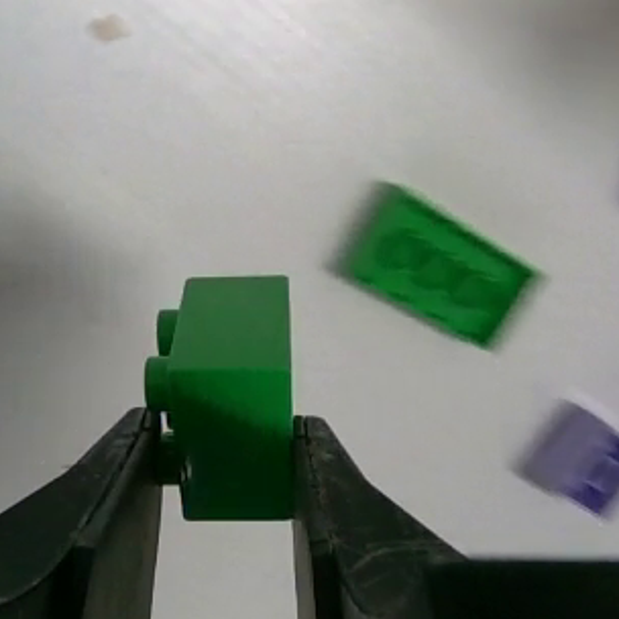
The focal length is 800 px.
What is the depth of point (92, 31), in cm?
20.5
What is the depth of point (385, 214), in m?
0.240
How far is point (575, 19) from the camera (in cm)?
24.7
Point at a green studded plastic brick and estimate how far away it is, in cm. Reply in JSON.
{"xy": [220, 373], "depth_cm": 12.5}
